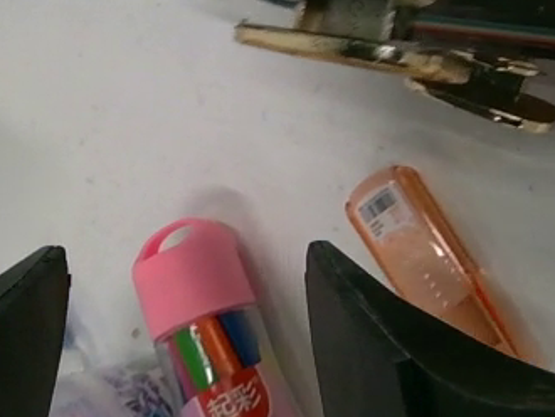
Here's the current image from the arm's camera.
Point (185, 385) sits 0.236m from the camera.
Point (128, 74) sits 0.307m from the camera.
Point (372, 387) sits 0.092m from the camera.
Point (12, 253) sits 0.364m from the camera.
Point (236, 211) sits 0.272m from the camera.
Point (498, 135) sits 0.212m from the camera.
